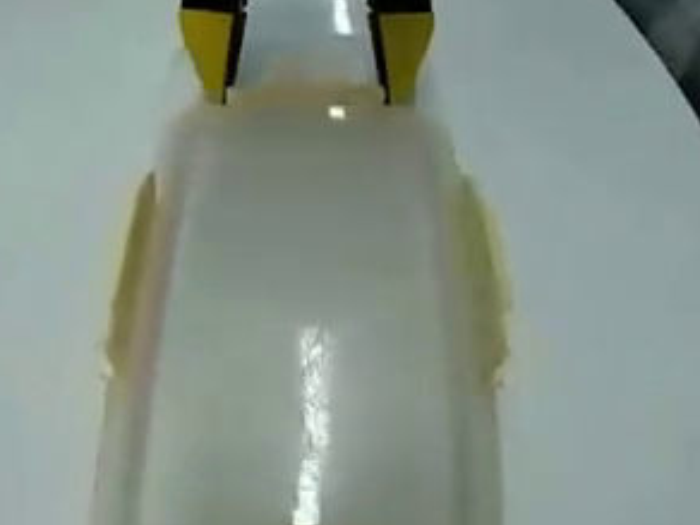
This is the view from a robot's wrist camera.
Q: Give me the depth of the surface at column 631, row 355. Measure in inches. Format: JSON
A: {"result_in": 6.2}
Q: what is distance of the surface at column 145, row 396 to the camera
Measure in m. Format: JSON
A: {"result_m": 0.135}
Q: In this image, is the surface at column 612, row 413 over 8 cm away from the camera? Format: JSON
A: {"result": true}
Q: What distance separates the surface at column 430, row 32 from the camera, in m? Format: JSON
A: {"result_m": 0.176}
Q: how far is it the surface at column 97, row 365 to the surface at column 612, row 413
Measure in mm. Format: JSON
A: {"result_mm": 166}
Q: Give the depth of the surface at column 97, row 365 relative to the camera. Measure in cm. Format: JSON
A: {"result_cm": 14.2}
